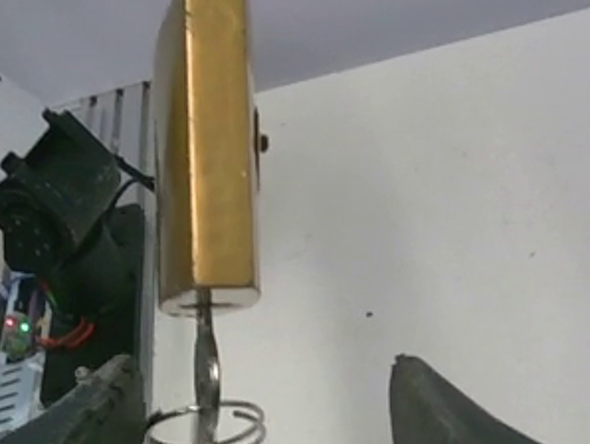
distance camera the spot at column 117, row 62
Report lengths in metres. 0.814 metres
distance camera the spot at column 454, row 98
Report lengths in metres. 0.684 metres
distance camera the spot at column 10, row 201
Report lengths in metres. 0.486 metres
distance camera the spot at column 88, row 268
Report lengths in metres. 0.545 metres
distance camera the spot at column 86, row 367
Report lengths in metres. 0.536 metres
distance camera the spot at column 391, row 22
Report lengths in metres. 0.824 metres
